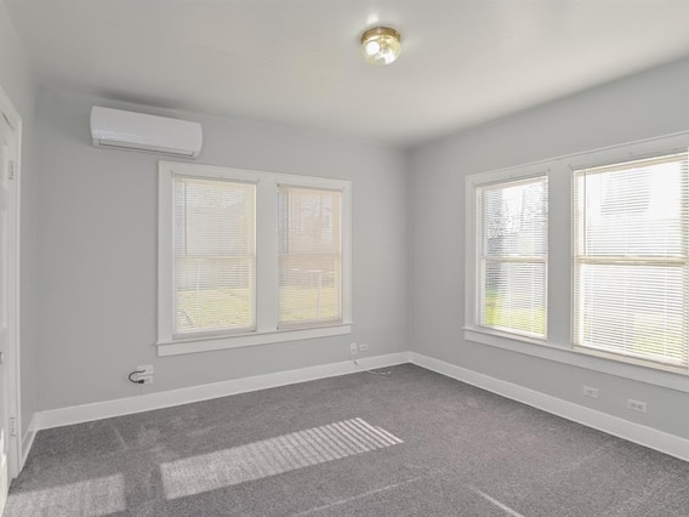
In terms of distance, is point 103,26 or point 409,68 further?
point 409,68

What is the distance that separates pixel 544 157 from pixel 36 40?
386cm

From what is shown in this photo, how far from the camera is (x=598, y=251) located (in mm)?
3219

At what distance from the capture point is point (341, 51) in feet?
8.47

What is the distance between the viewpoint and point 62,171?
10.2 feet

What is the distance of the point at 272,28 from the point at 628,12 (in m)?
1.96

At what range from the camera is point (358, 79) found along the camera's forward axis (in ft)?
9.88

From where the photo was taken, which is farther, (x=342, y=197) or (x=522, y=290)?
(x=342, y=197)

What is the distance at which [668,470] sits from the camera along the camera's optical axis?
8.48 ft

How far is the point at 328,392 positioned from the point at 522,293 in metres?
2.10

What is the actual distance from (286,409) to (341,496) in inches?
52.7

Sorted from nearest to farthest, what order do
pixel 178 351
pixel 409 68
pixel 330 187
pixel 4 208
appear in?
pixel 4 208
pixel 409 68
pixel 178 351
pixel 330 187

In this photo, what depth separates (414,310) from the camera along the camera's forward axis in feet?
16.4

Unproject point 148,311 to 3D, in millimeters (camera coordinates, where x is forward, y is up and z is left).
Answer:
(3460, -466, 1735)

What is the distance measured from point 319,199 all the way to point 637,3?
2992 millimetres

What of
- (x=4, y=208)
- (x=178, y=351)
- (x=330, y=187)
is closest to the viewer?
(x=4, y=208)

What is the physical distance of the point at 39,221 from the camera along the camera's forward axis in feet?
9.91

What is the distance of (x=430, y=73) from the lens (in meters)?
2.91

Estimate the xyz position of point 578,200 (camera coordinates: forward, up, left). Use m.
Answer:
(3.33, 0.47, -1.91)

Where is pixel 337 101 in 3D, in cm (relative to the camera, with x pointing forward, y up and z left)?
(345, 136, 6)

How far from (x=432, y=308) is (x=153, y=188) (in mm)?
3249

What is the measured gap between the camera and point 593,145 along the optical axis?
321cm

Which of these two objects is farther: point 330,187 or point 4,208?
point 330,187
